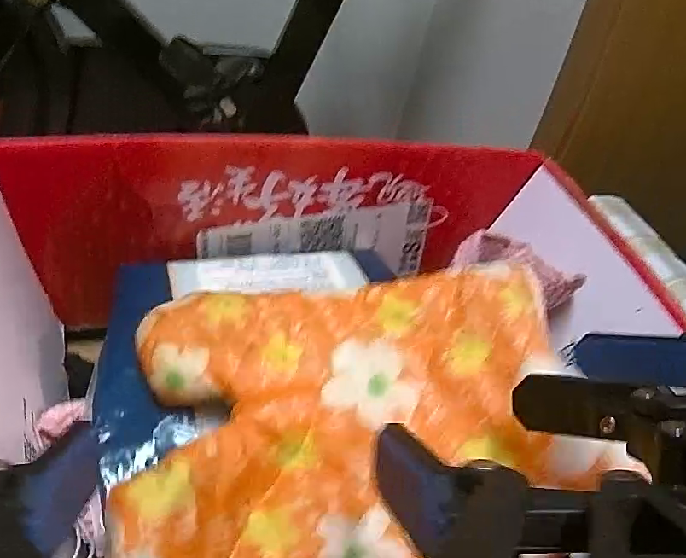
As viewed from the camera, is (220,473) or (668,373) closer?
(220,473)

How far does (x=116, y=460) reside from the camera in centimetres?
21.3

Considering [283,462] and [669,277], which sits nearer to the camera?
[283,462]

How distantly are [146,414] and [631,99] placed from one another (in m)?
0.68

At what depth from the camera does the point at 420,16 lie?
1.20 meters

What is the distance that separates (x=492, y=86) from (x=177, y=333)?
874mm

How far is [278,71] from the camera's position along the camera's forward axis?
3.128 ft

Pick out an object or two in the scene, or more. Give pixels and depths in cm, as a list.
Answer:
- black exercise bike (107,7): 84.7 cm
- red cardboard box (94,194): 27.1 cm
- blue packet (145,390): 23.3 cm

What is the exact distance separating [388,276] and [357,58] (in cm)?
103.7

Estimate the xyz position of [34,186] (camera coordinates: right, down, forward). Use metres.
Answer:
(-0.135, -0.042, 0.257)

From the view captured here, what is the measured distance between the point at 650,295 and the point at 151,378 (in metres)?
0.24

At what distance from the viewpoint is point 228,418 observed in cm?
22.4

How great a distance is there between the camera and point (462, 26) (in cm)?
108.5

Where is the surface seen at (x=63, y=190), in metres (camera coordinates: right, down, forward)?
(-0.124, -0.040, 0.264)

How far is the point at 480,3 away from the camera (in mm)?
1024

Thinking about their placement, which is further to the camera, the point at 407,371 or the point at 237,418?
the point at 407,371

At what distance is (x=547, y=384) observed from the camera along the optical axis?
0.20 m

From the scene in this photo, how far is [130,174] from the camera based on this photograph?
0.894ft
